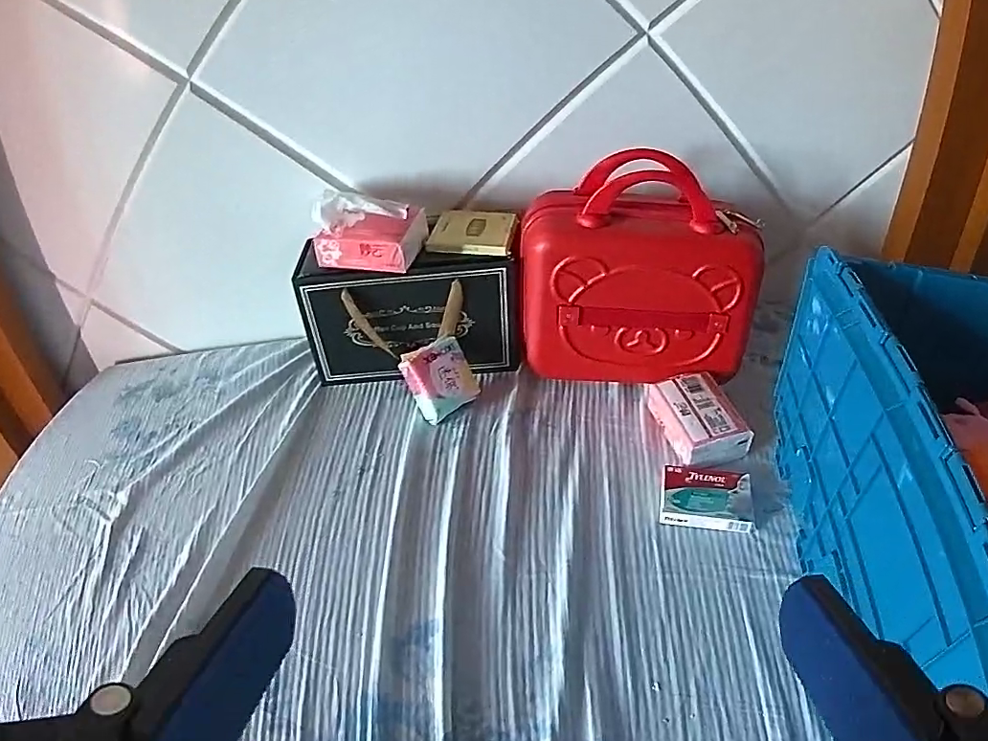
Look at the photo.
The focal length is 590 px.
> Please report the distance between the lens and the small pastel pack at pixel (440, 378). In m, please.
Somewhere near 0.729 m.
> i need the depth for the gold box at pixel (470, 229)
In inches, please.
That's 28.8 in.
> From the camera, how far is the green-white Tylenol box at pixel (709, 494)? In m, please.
0.647 m from the camera.
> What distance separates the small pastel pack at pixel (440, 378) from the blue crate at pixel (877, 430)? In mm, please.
It's about 510 mm.
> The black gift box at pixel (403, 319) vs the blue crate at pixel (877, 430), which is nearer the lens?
It's the blue crate.
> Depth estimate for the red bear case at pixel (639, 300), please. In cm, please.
It's roughly 68.1 cm from the lens.
